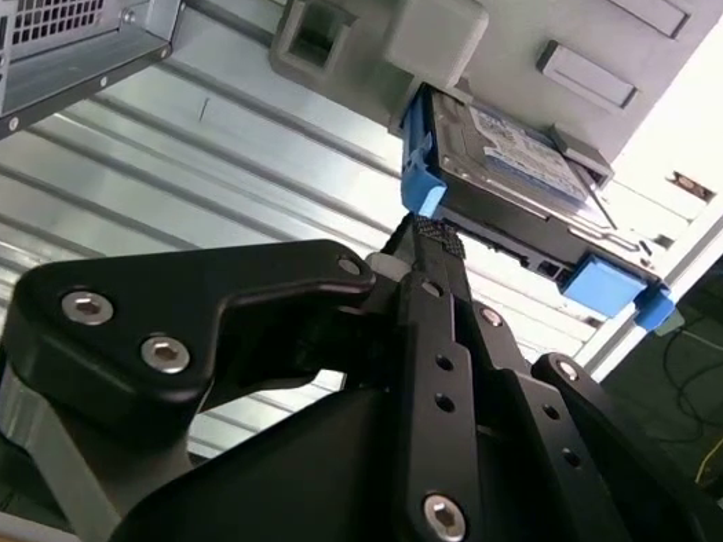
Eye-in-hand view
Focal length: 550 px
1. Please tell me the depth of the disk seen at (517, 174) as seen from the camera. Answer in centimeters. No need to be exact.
23
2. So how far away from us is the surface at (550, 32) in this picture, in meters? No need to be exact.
0.30
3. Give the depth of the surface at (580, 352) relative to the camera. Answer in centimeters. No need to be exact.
42
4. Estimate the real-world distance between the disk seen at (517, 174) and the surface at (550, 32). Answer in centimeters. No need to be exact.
12
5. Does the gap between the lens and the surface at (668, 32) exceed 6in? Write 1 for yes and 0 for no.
1
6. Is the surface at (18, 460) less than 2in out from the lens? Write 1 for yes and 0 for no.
0
